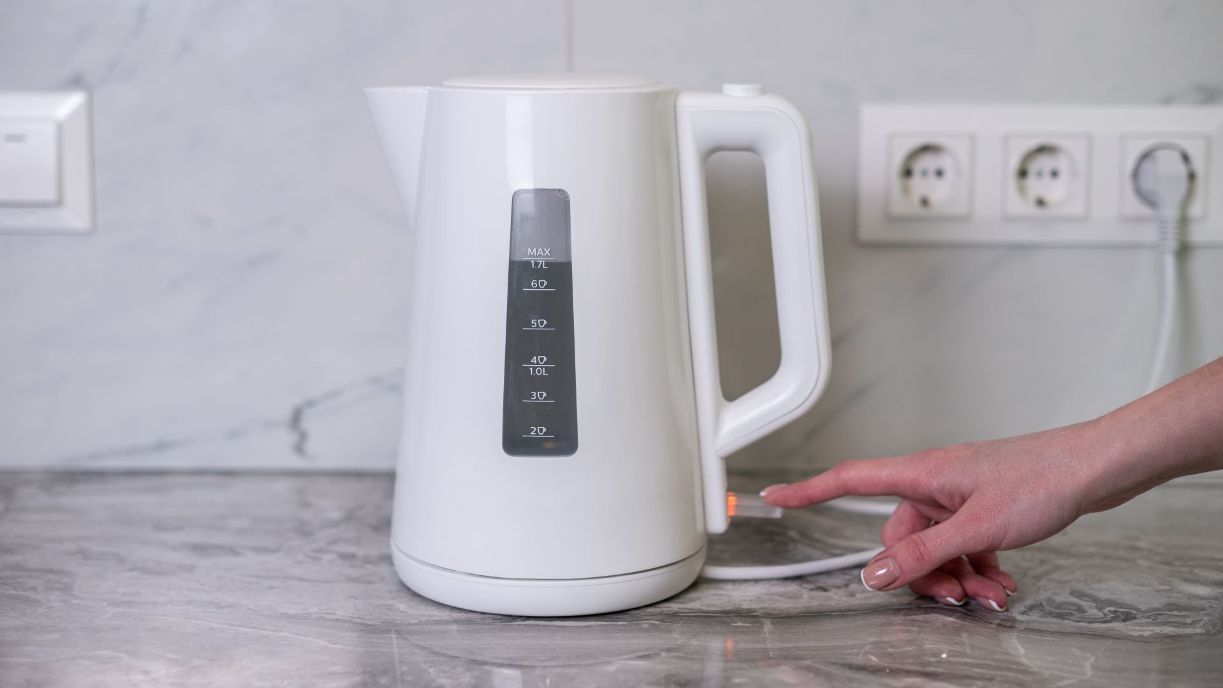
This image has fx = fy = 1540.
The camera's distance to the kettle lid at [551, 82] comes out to 69.9 centimeters.
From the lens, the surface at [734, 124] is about 72.0 centimeters away.
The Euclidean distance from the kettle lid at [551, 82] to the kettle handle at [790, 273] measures 14.5 centimeters.
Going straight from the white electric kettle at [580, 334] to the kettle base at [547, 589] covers 11.9 centimeters.
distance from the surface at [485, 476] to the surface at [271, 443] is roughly 28.8 centimeters
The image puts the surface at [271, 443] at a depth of 94.9 centimeters.
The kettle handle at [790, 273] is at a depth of 73.4 centimeters.
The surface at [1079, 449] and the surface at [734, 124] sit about 22.0 centimeters from each other.
